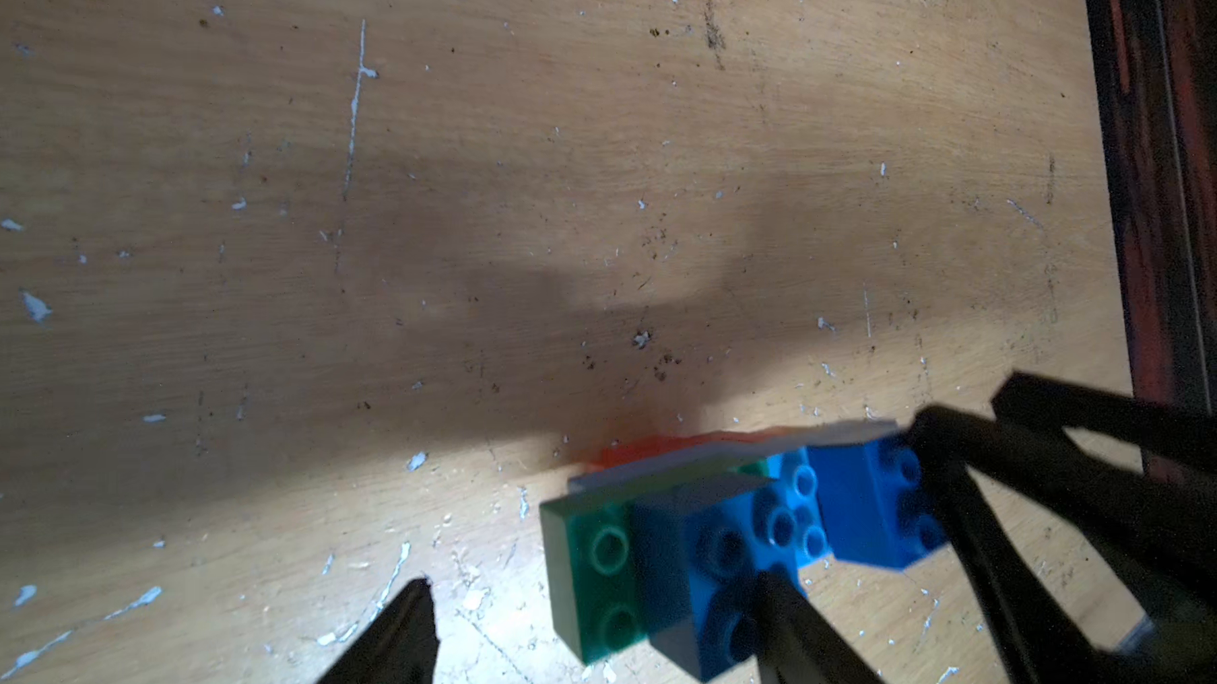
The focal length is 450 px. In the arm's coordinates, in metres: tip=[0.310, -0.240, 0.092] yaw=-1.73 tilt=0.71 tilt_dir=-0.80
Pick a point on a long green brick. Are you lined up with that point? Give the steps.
Long green brick: at (608, 613)
Spot straight below the gripper: (582, 596)
Offset right in the image ≈ 0.005 m
Offset up in the image ≈ -0.004 m
Image right, in the arm's axes = (cos(yaw), sin(yaw)) = (cos(-1.73), sin(-1.73)) = (-0.159, -0.987)
Image up, in the arm's axes = (-sin(yaw), cos(yaw)) = (0.987, -0.159)
Move = offset right × image right + offset up × image up = 0.005 × (-0.159, -0.987) + (-0.004) × (0.987, -0.159) = (-0.005, -0.004) m
Goal = tip + move = (0.310, -0.240) + (-0.005, -0.004) = (0.305, -0.244) m
Length of the move = √((-0.005)² + (-0.004)²) = 0.006 m
Lined up (within 0.02 m)? 0.006 < 0.02, so yes
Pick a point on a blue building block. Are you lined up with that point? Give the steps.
Blue building block: at (882, 526)
Spot straight below the gripper: (582, 596)
Offset right in the image ≈ 0.080 m
Offset up in the image ≈ 0.006 m
Image right, in the arm's axes = (cos(yaw), sin(yaw)) = (cos(-1.73), sin(-1.73)) = (-0.159, -0.987)
Image up, in the arm's axes = (-sin(yaw), cos(yaw)) = (0.987, -0.159)
Move = offset right × image right + offset up × image up = 0.080 × (-0.159, -0.987) + 0.006 × (0.987, -0.159) = (-0.007, -0.080) m
Goal = tip + move = (0.310, -0.240) + (-0.007, -0.080) = (0.303, -0.320) m
Length of the move = √((-0.007)² + (-0.080)²) = 0.080 m
Lined up (within 0.02 m)? 0.080 ≥ 0.02, so no
